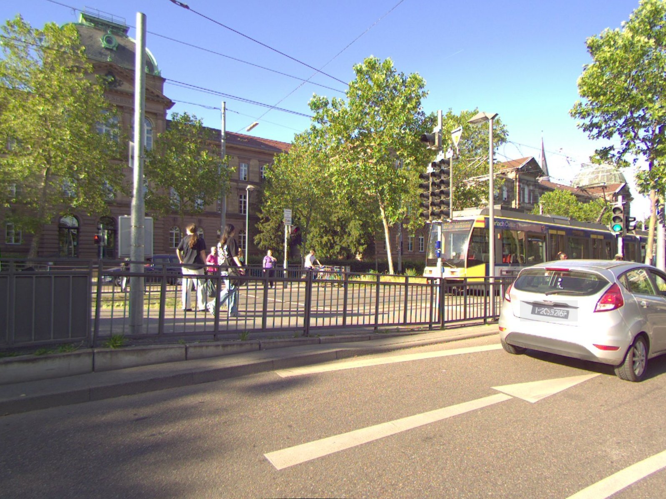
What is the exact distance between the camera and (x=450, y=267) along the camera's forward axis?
49.3ft

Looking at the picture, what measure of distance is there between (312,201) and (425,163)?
20.8 meters

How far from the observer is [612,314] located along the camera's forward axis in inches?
202

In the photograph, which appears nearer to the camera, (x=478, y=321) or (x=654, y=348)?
(x=654, y=348)

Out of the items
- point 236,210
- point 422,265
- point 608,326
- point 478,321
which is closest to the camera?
point 608,326

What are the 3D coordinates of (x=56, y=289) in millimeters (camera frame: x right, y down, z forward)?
(-2905, 406, 4141)

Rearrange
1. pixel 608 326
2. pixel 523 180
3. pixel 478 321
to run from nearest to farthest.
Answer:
pixel 608 326 → pixel 478 321 → pixel 523 180

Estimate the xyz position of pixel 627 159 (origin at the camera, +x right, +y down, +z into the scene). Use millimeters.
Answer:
(12624, -3711, 18391)

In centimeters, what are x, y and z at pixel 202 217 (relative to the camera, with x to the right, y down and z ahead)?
(-1709, -403, 5248)

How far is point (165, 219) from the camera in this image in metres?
49.6

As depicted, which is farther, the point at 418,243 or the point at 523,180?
the point at 523,180

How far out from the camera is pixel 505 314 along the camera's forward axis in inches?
233

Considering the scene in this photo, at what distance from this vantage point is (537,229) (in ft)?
58.7

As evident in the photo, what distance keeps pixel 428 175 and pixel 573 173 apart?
15.2 metres

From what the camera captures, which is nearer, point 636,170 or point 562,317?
point 562,317

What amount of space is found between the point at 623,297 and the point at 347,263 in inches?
1228

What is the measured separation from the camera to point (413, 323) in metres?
7.93

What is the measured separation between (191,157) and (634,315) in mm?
26249

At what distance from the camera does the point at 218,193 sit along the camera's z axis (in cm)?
2593

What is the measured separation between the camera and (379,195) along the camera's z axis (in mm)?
24502

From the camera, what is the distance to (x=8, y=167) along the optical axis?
21794mm

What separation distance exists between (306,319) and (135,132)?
408 centimetres

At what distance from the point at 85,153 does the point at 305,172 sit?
14963mm
